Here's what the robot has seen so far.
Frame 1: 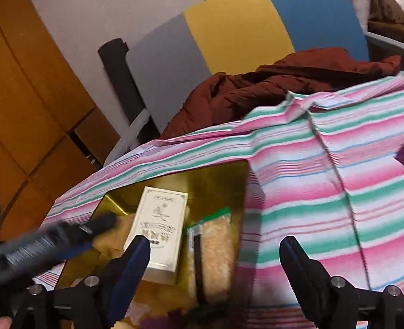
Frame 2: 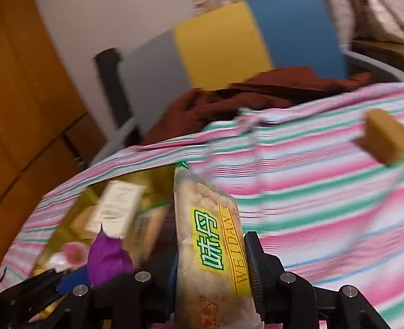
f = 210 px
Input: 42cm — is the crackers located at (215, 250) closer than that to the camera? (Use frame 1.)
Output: Yes
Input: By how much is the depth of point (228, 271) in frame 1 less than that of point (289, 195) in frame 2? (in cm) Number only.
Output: 7.3
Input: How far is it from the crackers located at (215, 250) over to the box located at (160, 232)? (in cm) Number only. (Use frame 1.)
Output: 5.6
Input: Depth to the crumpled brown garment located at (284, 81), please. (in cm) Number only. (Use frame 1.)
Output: 45.6
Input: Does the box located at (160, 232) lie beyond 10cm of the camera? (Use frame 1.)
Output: Yes
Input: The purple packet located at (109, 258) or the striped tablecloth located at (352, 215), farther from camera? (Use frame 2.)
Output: striped tablecloth
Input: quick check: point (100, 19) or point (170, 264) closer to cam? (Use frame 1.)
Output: point (170, 264)
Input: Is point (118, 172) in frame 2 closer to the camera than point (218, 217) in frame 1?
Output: No
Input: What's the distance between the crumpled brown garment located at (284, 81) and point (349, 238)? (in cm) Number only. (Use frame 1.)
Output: 41.2
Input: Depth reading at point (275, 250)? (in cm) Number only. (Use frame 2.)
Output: 18.7
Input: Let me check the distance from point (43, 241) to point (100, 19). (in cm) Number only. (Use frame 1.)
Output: 139.0
